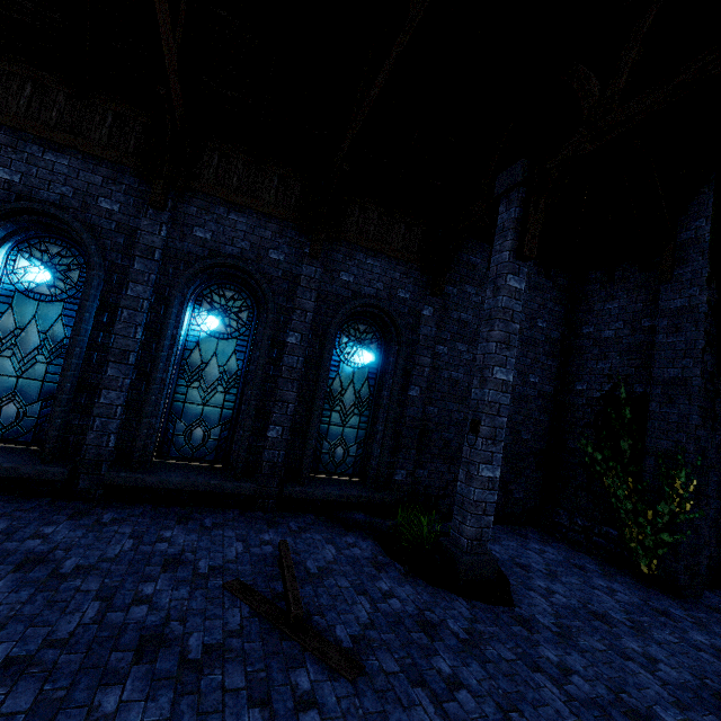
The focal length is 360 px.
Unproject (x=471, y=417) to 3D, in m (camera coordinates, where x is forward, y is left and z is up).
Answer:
(6.12, -1.88, -0.97)

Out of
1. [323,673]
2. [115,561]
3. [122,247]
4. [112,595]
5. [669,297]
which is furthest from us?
[669,297]

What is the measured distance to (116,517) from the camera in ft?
18.9

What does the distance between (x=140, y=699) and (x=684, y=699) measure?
5.46 metres

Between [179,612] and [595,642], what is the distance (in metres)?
5.16

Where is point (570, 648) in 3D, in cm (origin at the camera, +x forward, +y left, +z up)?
(448, -261, -357)

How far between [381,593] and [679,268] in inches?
345

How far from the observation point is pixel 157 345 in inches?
261

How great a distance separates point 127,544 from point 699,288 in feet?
36.4

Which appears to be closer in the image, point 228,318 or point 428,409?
point 228,318

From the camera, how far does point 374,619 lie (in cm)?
434

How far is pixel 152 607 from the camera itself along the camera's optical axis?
3.83 m

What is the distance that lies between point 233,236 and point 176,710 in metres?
6.88

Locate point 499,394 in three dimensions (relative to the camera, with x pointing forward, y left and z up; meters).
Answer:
(5.91, -2.28, -0.56)

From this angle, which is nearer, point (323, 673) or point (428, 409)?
point (323, 673)

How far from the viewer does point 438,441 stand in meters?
8.71

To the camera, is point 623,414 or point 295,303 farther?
point 623,414

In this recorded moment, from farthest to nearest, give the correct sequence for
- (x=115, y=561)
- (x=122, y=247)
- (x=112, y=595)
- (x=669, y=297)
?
(x=669, y=297) > (x=122, y=247) > (x=115, y=561) > (x=112, y=595)

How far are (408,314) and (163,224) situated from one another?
531cm

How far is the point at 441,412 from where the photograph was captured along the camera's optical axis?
28.7 ft

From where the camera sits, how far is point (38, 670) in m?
2.87

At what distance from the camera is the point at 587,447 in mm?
8906

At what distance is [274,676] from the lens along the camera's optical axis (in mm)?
3229
